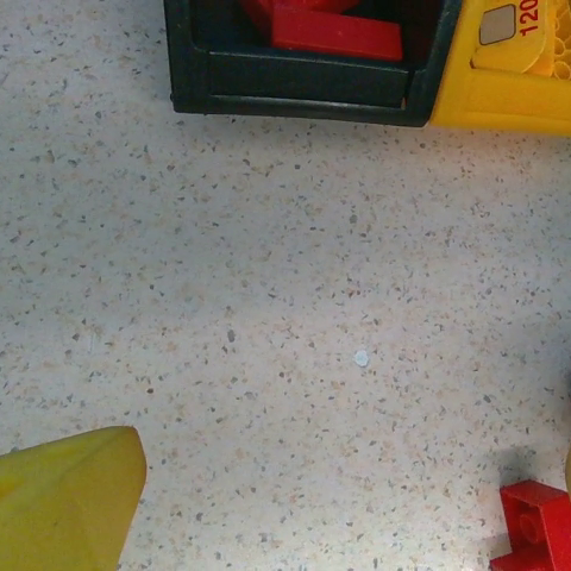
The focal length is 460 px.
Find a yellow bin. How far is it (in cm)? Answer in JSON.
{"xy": [568, 68], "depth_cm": 27.0}
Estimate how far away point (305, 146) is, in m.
0.241
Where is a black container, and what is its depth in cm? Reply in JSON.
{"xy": [224, 68], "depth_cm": 19.2}
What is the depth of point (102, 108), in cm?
21.5
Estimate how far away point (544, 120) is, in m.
0.246
